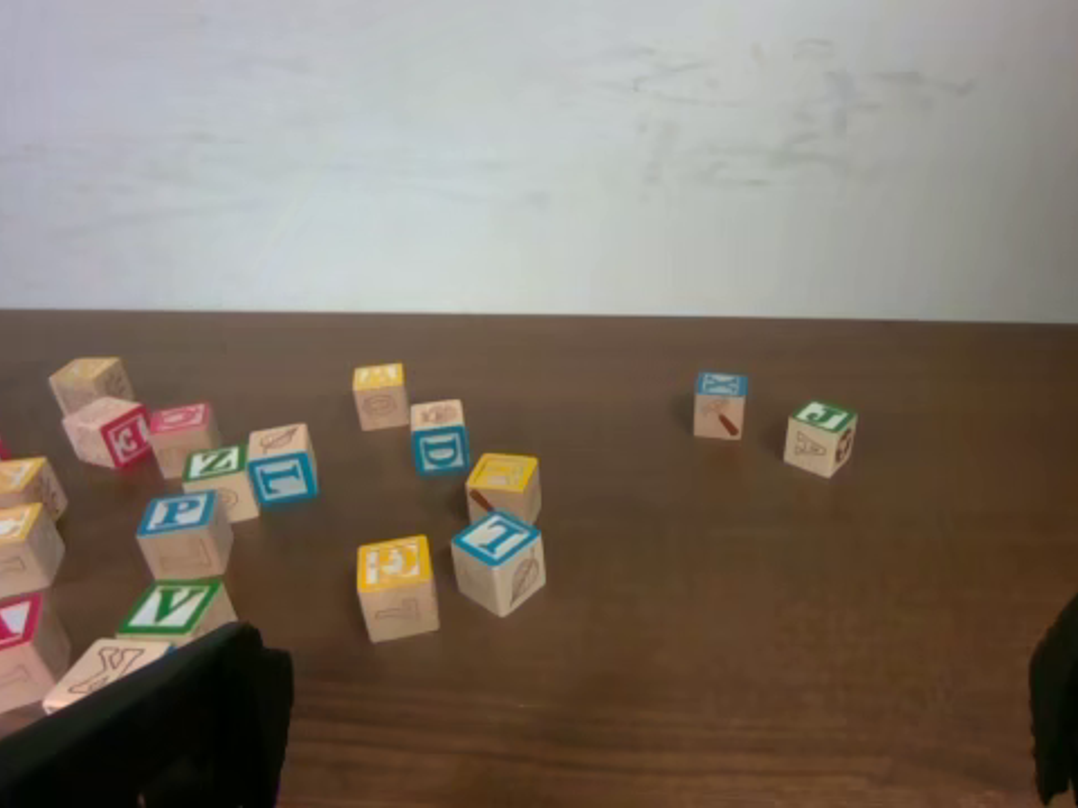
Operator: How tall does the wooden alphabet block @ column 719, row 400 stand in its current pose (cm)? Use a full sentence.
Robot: The wooden alphabet block @ column 719, row 400 rises 3.1 centimetres from the table.
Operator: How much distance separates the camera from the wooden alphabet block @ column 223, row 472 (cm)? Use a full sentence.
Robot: The photo places the wooden alphabet block @ column 223, row 472 at a depth of 38.1 centimetres.
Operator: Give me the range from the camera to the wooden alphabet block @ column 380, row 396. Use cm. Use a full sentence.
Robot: Looking through the camera, the wooden alphabet block @ column 380, row 396 is about 46.8 centimetres away.
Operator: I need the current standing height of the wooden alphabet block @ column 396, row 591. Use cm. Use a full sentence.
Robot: As it sits, the wooden alphabet block @ column 396, row 591 is 3.2 centimetres tall.
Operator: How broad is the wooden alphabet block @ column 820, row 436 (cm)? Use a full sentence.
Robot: The span of the wooden alphabet block @ column 820, row 436 from edge to edge is 3.7 centimetres.
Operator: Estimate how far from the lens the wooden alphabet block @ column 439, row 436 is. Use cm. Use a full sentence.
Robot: In camera coordinates, the wooden alphabet block @ column 439, row 436 has a depth of 42.2 centimetres.
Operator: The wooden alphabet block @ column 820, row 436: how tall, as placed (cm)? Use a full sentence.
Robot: In this pose, the height of the wooden alphabet block @ column 820, row 436 is 3.1 centimetres.
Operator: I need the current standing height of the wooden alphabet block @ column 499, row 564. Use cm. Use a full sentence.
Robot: In this pose, the height of the wooden alphabet block @ column 499, row 564 is 3.2 centimetres.
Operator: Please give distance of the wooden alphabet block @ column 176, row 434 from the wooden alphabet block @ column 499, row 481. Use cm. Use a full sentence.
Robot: A string stretched from the wooden alphabet block @ column 176, row 434 to the wooden alphabet block @ column 499, row 481 would measure 20.2 centimetres.
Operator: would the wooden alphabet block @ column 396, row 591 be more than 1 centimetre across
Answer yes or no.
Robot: Yes.
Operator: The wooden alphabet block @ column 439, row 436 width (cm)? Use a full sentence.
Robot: Edge to edge, the wooden alphabet block @ column 439, row 436 spans 3.0 centimetres.
